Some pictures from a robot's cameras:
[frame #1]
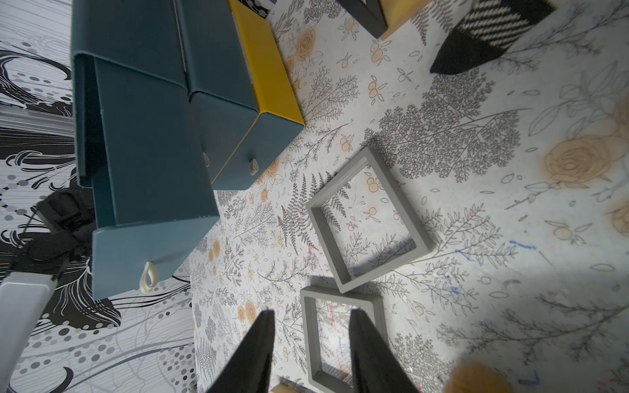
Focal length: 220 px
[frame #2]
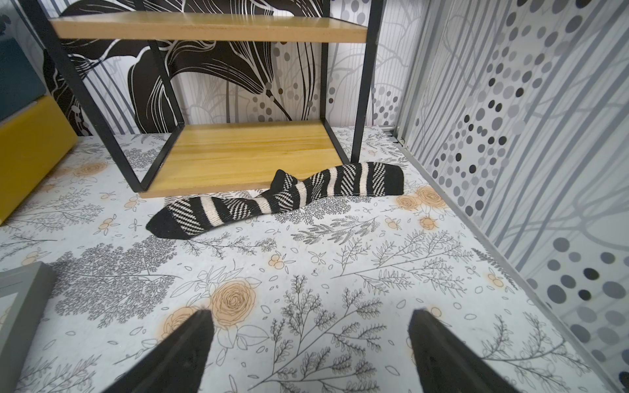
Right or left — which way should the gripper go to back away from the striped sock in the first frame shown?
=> left
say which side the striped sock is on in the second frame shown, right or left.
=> left
